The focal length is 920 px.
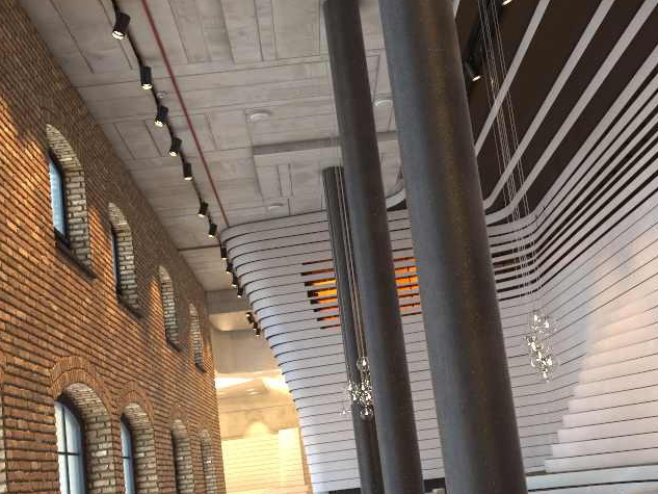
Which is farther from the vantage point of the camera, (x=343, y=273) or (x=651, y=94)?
(x=343, y=273)

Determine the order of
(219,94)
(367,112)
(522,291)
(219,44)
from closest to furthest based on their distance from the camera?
1. (367,112)
2. (219,44)
3. (219,94)
4. (522,291)

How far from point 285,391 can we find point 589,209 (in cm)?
2628

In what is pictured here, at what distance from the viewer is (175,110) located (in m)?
12.2

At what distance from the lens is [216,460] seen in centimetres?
2158

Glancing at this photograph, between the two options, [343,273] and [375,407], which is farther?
[343,273]

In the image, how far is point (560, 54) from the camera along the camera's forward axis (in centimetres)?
1100

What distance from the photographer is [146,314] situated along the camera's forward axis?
46.7 feet

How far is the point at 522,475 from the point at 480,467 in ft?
0.73

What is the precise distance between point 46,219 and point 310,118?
4.88 meters

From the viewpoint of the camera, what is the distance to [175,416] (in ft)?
51.9

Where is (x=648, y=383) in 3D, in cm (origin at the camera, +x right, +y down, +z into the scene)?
(380, 162, 1078)

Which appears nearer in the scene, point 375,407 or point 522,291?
point 375,407

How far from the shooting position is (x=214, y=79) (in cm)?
1142

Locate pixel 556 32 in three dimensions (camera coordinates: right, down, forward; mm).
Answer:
(2553, -2392, 10412)

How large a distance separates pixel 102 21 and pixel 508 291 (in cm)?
942

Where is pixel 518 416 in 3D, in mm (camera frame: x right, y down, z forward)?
(3388, 3034, 16202)

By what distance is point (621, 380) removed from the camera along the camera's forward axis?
36.6 ft

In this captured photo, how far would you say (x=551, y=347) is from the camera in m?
15.5

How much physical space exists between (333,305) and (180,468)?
168 inches

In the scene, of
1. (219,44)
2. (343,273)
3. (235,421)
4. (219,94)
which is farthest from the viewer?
(235,421)

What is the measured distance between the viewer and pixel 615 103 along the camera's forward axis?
458 inches

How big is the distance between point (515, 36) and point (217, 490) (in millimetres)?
13713
